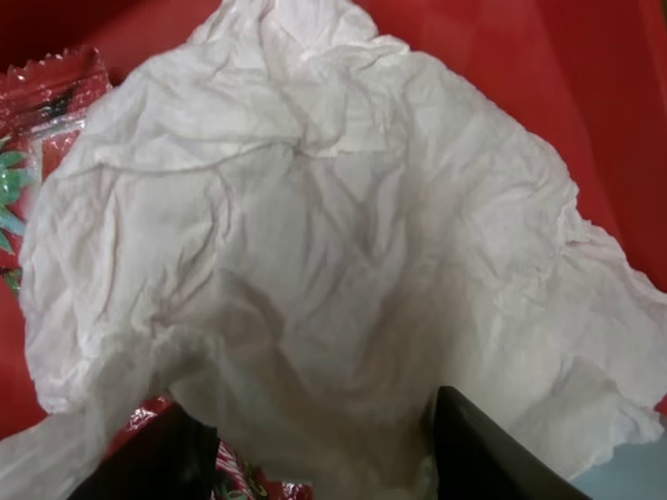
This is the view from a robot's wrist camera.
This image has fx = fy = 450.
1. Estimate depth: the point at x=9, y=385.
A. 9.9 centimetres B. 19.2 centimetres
A
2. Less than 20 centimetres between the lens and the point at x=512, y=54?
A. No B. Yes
B
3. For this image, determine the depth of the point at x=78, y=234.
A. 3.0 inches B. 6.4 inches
A
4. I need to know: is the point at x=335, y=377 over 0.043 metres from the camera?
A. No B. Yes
B
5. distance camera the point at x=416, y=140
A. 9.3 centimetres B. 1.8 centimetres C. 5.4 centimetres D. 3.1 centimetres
A
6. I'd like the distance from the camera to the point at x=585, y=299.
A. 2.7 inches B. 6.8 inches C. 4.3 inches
C
